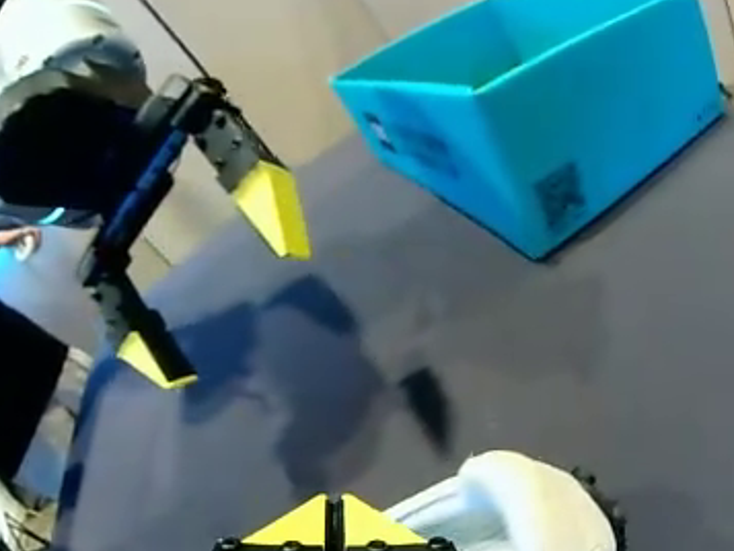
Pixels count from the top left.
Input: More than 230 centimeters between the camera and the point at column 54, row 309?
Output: No
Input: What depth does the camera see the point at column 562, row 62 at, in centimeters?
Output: The depth is 24.7 centimeters.
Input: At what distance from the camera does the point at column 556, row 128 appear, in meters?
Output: Approximately 0.268 meters.
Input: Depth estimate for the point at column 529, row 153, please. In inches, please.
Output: Approximately 10.7 inches.
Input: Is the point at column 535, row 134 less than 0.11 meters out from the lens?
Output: No
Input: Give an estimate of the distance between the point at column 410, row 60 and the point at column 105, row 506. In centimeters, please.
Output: It's about 69.5 centimeters.
